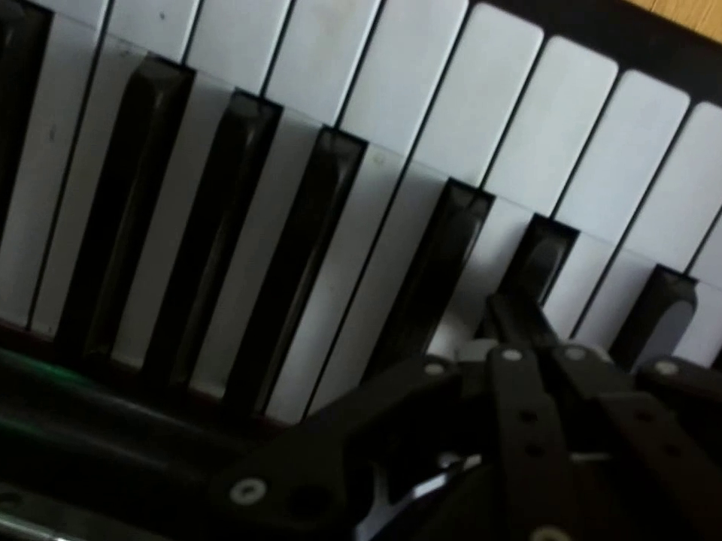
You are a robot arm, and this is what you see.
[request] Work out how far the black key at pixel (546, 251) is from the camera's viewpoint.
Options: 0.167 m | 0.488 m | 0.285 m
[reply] 0.167 m
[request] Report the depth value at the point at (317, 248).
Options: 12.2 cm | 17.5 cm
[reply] 17.5 cm
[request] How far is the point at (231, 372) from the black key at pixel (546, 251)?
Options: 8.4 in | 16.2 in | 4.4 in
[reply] 4.4 in
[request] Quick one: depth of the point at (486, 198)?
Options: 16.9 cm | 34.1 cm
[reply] 16.9 cm
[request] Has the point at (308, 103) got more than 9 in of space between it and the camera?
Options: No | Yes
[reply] No
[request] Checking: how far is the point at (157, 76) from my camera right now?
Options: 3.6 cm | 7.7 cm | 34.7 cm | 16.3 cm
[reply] 16.3 cm
